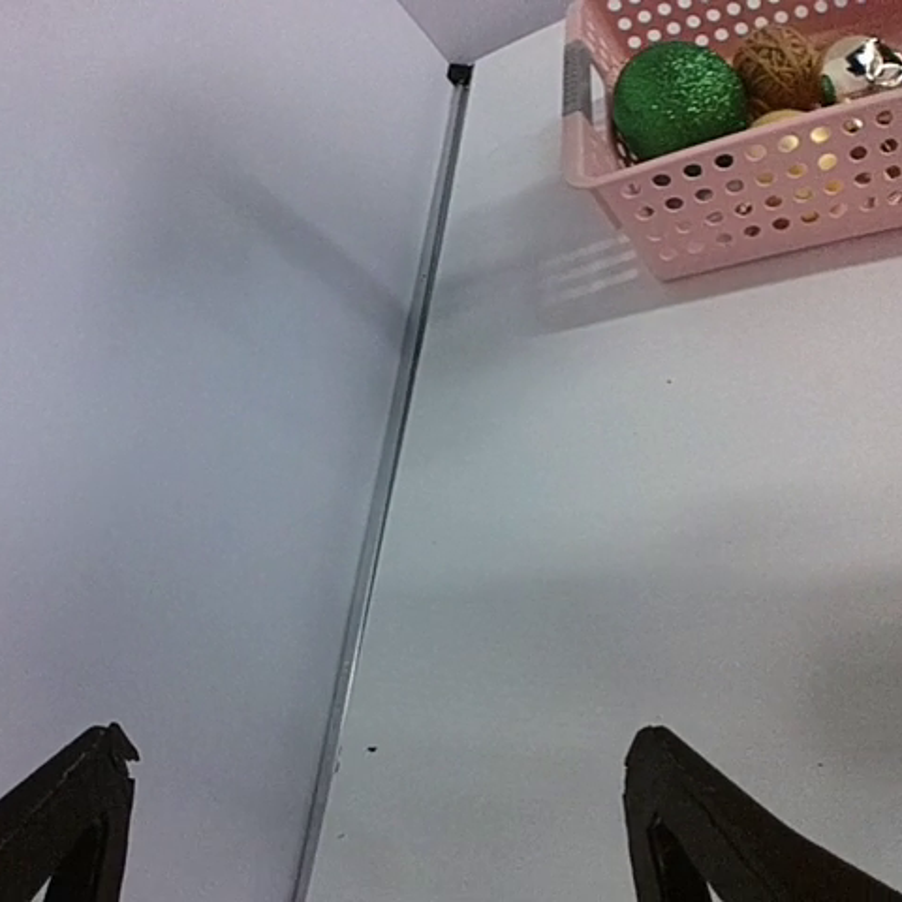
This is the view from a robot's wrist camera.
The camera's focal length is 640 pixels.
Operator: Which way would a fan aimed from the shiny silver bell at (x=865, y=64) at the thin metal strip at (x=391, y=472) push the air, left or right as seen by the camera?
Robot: Left
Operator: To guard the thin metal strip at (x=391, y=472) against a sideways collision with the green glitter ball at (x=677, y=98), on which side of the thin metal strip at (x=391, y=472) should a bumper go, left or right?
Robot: Right
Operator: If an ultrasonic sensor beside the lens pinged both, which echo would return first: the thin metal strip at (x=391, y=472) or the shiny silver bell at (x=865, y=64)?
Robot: The shiny silver bell
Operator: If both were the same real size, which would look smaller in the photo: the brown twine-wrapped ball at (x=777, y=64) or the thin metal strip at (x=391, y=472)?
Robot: The thin metal strip
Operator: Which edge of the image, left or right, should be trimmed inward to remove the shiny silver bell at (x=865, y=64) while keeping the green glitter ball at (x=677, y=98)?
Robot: Right
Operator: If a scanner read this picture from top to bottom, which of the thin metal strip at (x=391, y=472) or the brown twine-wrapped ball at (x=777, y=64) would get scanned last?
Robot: The thin metal strip
